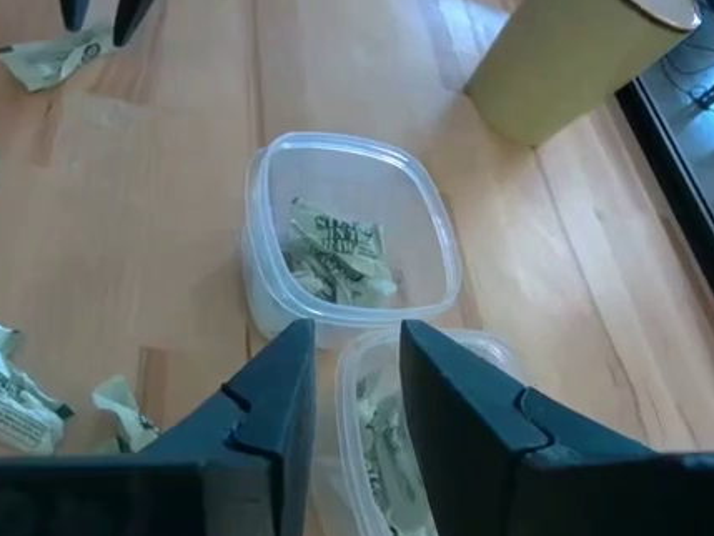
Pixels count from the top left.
**Question:** Distance of pixel (x=273, y=203) from the lens?
(a) 12.1 centimeters
(b) 6.5 centimeters
(c) 3.4 centimeters
(d) 22.6 centimeters
**Answer:** d

**Question:** Tell me how far it is between pixel (x=84, y=431) and pixel (x=84, y=411).
**Answer:** 0.7 centimeters

**Question:** Along the viewing direction, how far away is pixel (x=84, y=431)?
(a) 6.5 centimeters
(b) 3.8 centimeters
(c) 18.4 centimeters
(d) 10.9 centimeters
**Answer:** c

**Question:** distance camera pixel (x=230, y=483)
(a) 1.7 centimeters
(b) 7.3 centimeters
(c) 15.4 centimeters
(d) 3.5 centimeters
**Answer:** d

**Question:** Compared with pixel (x=128, y=9), is pixel (x=60, y=451) farther from the camera?
(a) No
(b) Yes
**Answer:** a

**Question:** Quick one: depth of pixel (x=674, y=99)?
(a) 276.6 centimeters
(b) 129.4 centimeters
**Answer:** a

**Question:** I want to know how far pixel (x=84, y=411) is from the camera.
(a) 10.7 centimeters
(b) 18.7 centimeters
**Answer:** b

**Question:** what is distance between pixel (x=674, y=99) and pixel (x=273, y=203)
(a) 310.7 centimeters
(b) 471.6 centimeters
**Answer:** a

